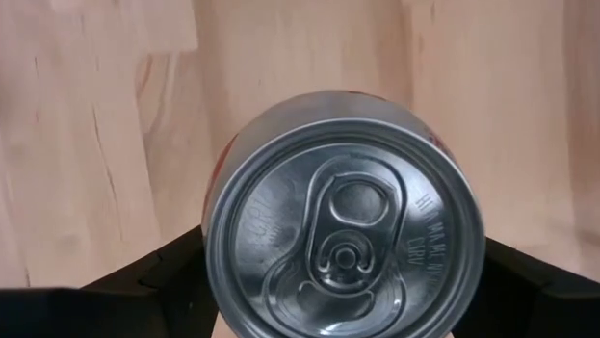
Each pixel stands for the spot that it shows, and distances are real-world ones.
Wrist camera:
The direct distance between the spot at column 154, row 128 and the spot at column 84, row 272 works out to one hundred ten millimetres.
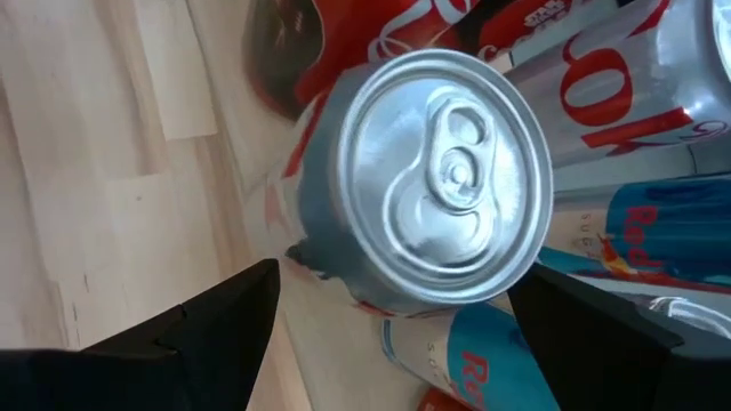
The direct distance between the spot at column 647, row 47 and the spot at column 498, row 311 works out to one hundred fifteen millimetres.
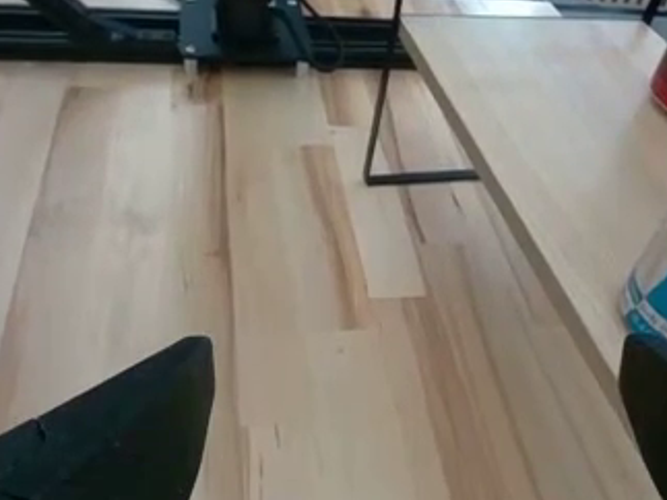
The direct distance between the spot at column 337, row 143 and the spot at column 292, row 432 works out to two hundred eighty-five millimetres.
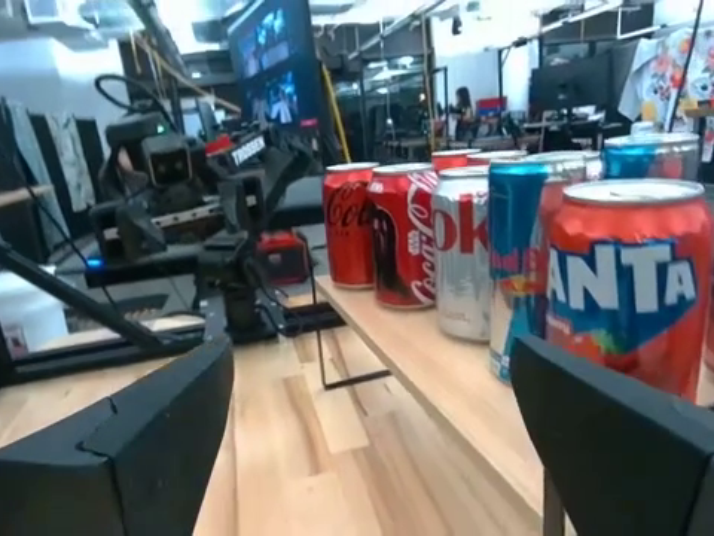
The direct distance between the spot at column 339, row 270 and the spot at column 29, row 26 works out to five thousand three hundred thirty-nine millimetres.
